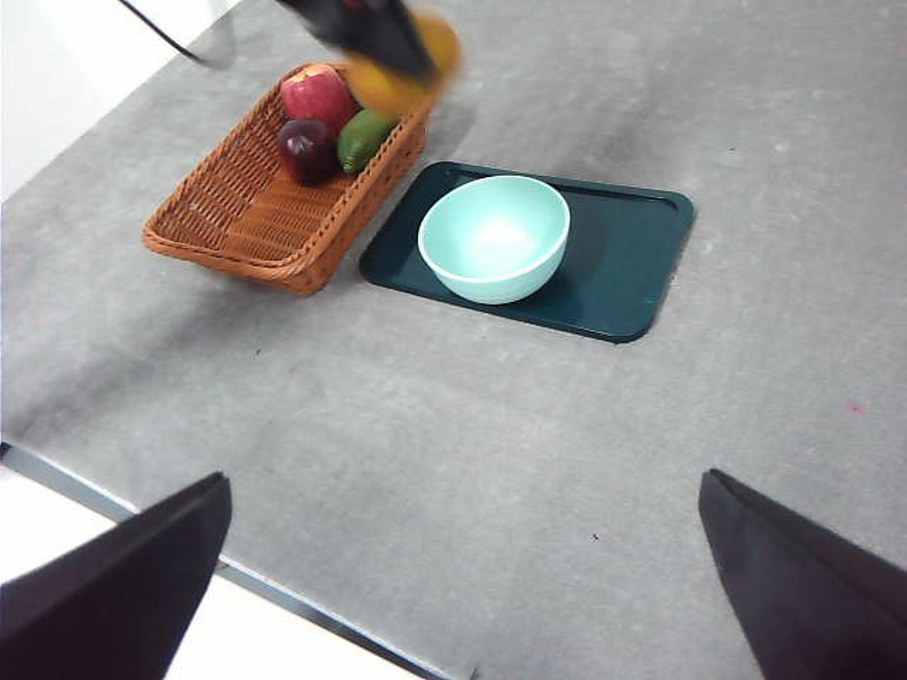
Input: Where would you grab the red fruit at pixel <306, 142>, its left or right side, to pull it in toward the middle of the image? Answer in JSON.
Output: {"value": "right"}
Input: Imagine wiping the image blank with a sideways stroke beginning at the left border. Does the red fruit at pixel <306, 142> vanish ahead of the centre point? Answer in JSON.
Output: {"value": "yes"}
